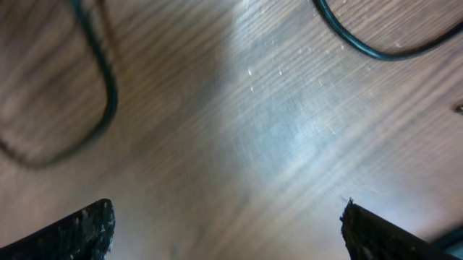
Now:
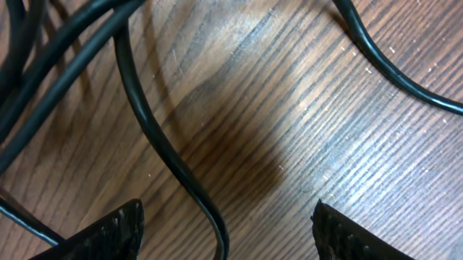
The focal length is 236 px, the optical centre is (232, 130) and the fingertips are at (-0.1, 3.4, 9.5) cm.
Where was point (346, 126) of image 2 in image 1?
[274, 32]
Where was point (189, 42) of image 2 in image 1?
out of view
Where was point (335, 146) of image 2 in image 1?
[262, 49]
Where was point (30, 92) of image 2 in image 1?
out of view
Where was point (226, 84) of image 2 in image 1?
out of view
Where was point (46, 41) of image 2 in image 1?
out of view
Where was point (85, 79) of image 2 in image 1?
out of view
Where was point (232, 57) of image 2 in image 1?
out of view
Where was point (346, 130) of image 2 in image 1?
[273, 36]
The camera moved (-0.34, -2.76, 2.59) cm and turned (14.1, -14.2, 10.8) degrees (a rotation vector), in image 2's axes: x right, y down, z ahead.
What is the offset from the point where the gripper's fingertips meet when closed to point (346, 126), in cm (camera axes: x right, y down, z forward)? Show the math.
Match in image 1: (274, 32)
Lens distortion: small
Corrected for the turn = (274, 32) rotated by (-14.1, 14.2, -10.8) degrees = (318, 79)
Shift in y = 79 - 126 = -47 px
Pixels from centre = 79 - 130 = -51 px
Depth = (focal length * move down - pixels from centre * move ahead) / shift = (236 * (-2.76) - (-51) * 2.59) / (-47) = (-651.36 - (-132.09)) / (-47) = -519.27 / (-47) = 11.0 cm
Right of the camera = (x - centre x) * depth / focal length = (346 - 232) * 11.0 / 236 = 5.3 cm
Down from the camera = (y - centre y) * depth / focal length = (126 - 130) * 11.0 / 236 = -0.2 cm
From the fingertips = (right, down, depth) - fingertips = (5.3, -0.2, 11.0) - (-0.1, 3.4, 9.5) = (5.4, -3.6, 1.5) cm
Between the fingers? no
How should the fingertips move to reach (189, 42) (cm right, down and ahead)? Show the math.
Match in image 1: out of view, so can't triangulate
Depth ≈ 10.3 cm
Right of the camera = (x - centre x) * depth / focal length = (189 - 232) * 10.3 / 236 = -1.9 cm
Down from the camera = (y - centre y) * depth / focal length = (42 - 130) * 10.3 / 236 = -3.8 cm
From the fingertips = (right, down, depth) - fingertips = (-1.9, -3.8, 10.3) - (-0.1, 3.4, 9.5) = (-1.8, -7.2, 0.8) cm
Between the fingers? no
